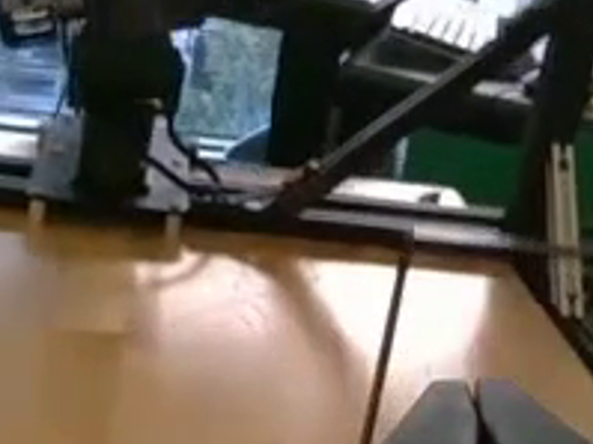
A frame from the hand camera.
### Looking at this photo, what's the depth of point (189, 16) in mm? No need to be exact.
About 628 mm

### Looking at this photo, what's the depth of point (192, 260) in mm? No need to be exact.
About 759 mm

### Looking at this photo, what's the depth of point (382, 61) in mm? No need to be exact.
About 1274 mm

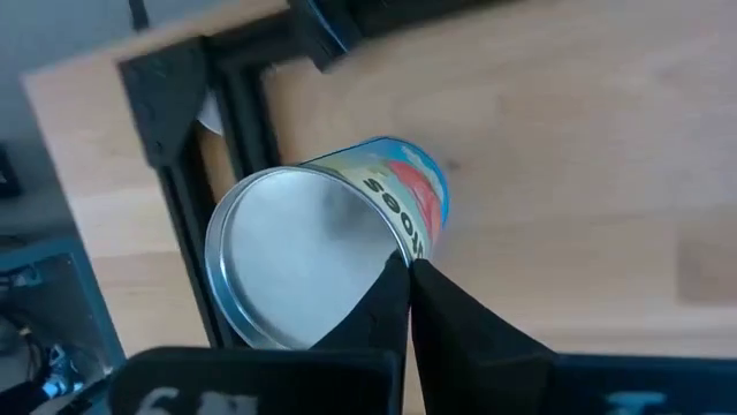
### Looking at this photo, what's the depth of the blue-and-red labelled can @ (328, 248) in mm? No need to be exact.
About 127 mm

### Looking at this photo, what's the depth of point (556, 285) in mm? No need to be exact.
About 187 mm

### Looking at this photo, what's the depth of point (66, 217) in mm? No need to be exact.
About 1560 mm

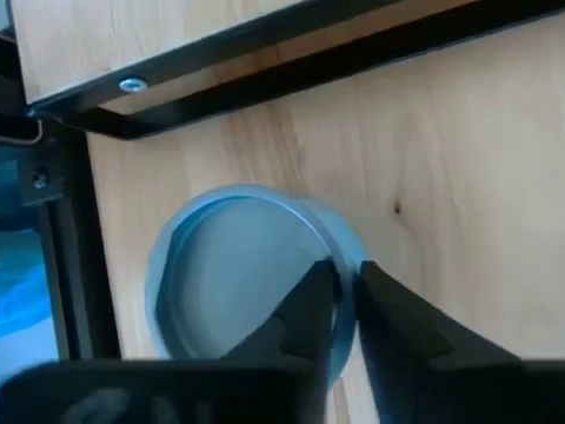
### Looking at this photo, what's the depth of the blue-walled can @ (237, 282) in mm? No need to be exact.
About 116 mm

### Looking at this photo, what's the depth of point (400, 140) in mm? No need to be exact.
About 121 mm

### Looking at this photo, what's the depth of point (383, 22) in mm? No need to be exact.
About 121 mm

